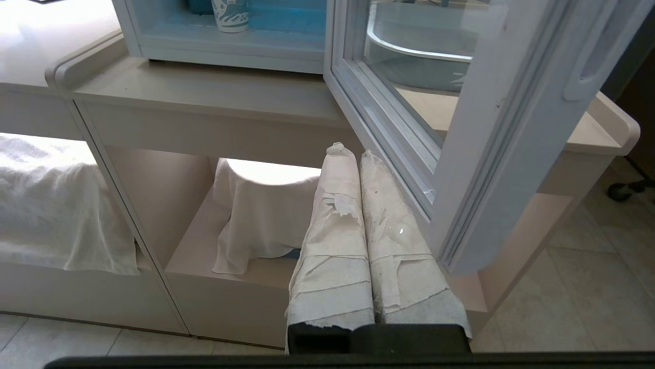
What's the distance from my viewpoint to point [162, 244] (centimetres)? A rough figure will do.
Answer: 84 cm
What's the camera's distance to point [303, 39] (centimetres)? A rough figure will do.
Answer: 57 cm
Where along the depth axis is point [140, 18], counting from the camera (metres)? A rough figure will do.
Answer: 0.55 m
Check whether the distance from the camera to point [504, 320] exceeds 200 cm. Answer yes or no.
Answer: no
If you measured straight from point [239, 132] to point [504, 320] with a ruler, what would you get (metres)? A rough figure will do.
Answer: 1.22 m
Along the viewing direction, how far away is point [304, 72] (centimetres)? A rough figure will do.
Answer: 57 cm
